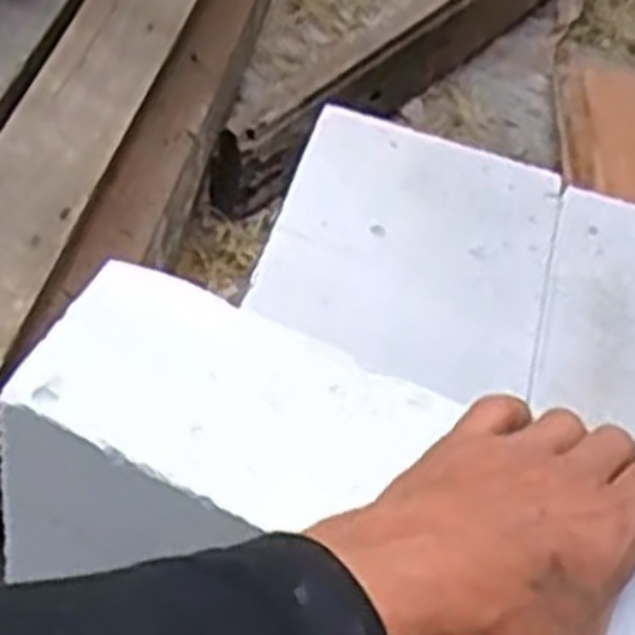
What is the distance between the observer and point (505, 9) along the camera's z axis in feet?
4.42

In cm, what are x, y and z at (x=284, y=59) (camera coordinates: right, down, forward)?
(-3.8, -30.3, 133.4)

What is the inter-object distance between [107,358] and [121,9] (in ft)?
1.39

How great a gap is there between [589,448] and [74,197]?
386 millimetres

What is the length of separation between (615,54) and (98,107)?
824mm

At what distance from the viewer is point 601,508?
0.42m

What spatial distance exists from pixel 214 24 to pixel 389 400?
63.8 cm

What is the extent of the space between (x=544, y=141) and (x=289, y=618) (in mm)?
1028

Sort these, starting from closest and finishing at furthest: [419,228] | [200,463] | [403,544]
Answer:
[403,544]
[200,463]
[419,228]

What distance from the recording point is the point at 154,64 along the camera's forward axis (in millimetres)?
810

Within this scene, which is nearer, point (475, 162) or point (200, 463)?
point (200, 463)

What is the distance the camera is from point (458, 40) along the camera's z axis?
51.59 inches

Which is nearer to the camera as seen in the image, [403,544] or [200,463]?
[403,544]

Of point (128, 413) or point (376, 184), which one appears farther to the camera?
point (376, 184)

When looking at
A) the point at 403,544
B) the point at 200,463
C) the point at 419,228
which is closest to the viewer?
the point at 403,544

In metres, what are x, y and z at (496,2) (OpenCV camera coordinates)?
(0.203, -0.360, 1.320)

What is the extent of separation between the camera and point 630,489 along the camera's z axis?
17.43 inches

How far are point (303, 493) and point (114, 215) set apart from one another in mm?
468

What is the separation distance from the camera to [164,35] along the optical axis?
2.709 feet

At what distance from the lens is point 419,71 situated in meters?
1.28

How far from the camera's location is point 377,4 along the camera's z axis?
1.39 m

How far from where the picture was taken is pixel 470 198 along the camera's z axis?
0.85m

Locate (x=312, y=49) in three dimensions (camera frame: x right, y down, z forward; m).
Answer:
(-0.006, -0.317, 1.347)
